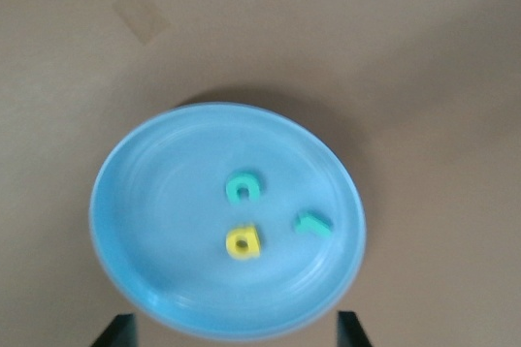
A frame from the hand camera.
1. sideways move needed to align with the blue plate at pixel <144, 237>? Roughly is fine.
8 cm left.
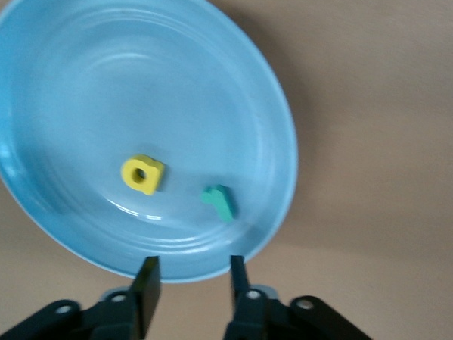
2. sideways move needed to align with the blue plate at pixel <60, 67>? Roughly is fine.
8 cm left.
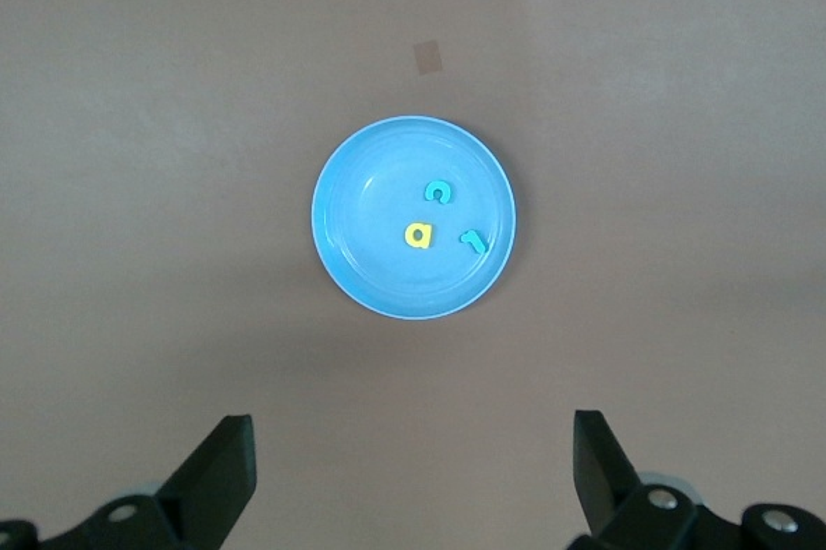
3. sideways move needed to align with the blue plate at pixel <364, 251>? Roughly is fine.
8 cm left.
